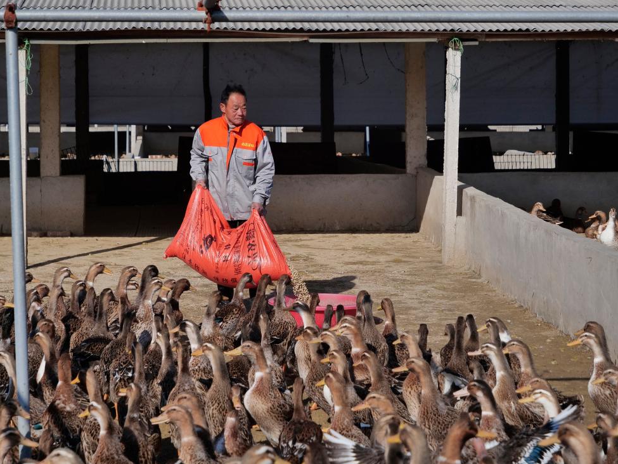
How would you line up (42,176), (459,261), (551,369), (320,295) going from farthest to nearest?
(42,176)
(459,261)
(320,295)
(551,369)

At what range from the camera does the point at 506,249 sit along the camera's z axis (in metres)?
10.8

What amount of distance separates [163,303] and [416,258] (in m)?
4.98

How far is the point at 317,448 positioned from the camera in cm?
498

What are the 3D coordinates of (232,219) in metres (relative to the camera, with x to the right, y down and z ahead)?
(-0.75, -0.12, 9.82)

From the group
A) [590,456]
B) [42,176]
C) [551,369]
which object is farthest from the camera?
[42,176]

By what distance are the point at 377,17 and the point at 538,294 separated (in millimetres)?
5277

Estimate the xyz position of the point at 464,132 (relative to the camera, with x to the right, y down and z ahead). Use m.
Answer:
(5.32, -3.41, 34.26)

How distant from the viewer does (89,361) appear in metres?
7.56

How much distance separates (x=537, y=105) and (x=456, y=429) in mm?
14031

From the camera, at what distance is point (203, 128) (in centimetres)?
970

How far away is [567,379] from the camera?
7.73 m

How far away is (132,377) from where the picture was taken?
693 cm

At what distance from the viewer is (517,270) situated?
10420 mm

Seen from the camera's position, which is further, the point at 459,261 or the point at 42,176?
the point at 42,176

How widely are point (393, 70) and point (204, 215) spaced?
9.10m

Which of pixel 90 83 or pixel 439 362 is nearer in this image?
pixel 439 362

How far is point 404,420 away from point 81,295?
4381 millimetres

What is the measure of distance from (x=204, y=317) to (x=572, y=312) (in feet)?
10.6

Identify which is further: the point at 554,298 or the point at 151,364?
the point at 554,298

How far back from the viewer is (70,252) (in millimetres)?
13586

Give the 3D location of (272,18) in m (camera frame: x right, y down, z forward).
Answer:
(-0.18, -1.04, 4.87)

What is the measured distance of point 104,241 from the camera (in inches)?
573
